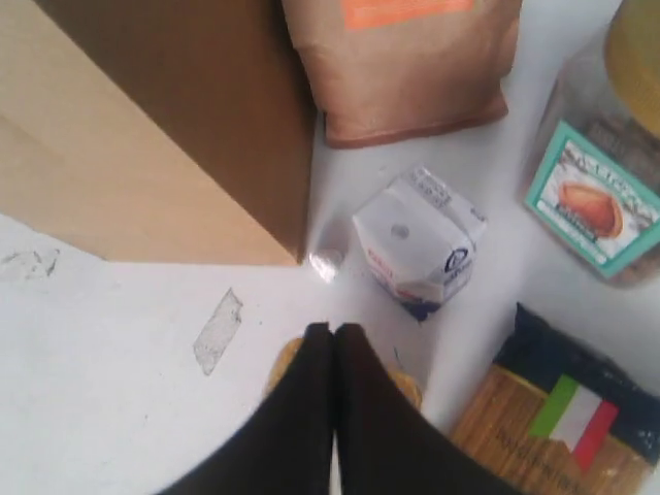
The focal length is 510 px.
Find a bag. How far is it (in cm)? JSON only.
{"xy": [399, 69], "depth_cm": 28.2}
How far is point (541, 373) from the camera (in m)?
0.26
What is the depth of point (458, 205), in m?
0.22
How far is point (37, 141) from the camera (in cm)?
17.5
